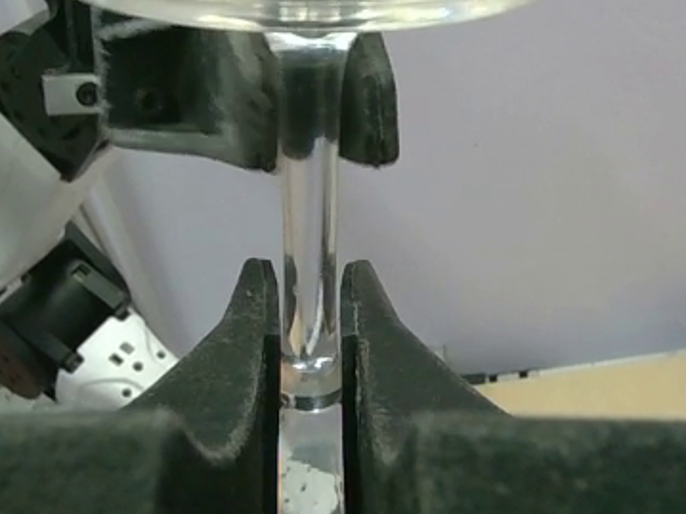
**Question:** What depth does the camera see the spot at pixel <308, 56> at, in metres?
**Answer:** 0.095

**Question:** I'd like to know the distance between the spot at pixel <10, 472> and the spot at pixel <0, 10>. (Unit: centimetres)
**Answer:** 67.5

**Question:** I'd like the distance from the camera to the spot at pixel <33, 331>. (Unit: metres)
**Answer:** 0.468

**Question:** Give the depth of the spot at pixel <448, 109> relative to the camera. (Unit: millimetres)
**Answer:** 638

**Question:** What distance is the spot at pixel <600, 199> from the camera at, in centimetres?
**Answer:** 67.0

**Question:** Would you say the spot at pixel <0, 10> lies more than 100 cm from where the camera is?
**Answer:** no

